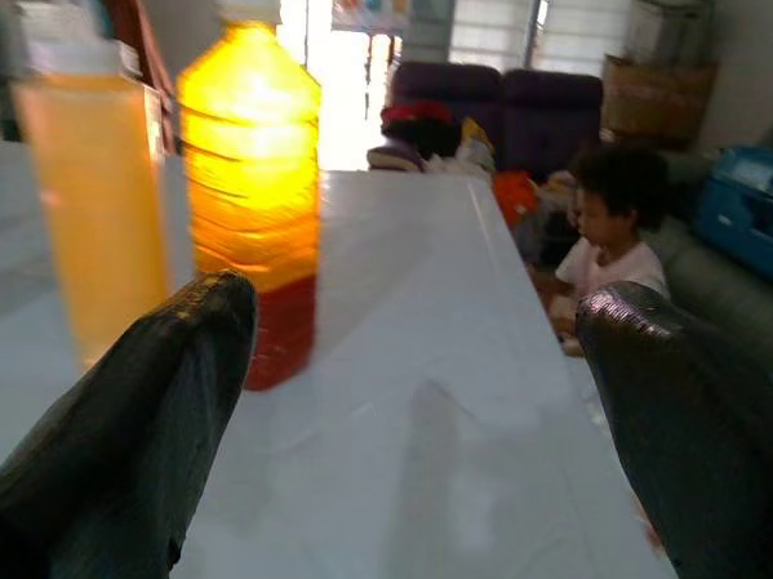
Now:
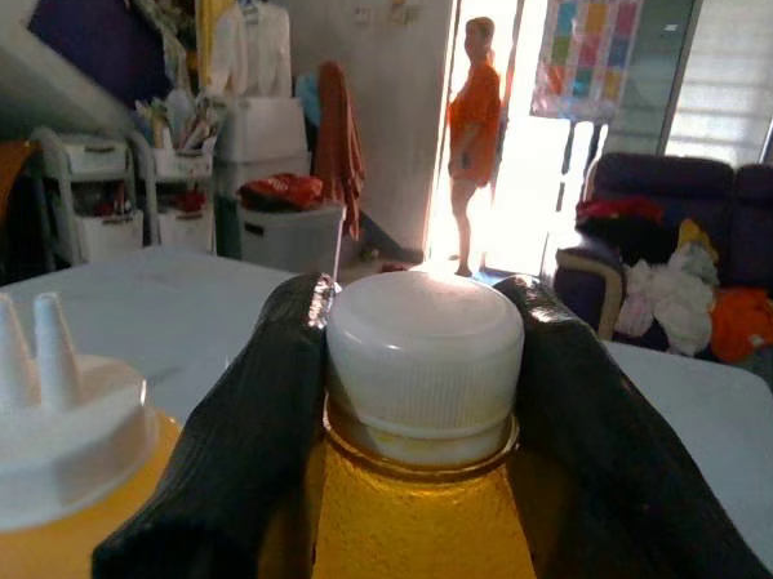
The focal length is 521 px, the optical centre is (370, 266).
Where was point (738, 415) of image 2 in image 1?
[475, 202]
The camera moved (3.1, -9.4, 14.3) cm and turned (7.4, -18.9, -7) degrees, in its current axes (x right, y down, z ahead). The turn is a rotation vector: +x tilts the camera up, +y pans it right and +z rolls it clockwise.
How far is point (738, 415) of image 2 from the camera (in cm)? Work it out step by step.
In image 1: (475, 202)
Lens distortion: small
Without the rotation = (475, 202) rotated by (-7.4, 18.9, 7) degrees = (677, 292)
Shift in y = 292 - 415 = -123 px
Pixels from centre = 292 - 266 = 26 px
Depth = (focal length * move down - pixels from centre * move ahead) / shift = (521 * (-9.4) - 26 * 14.3) / (-123) = (-4897.4 - 371.8) / (-123) = -5269.2 / (-123) = 42.8 cm
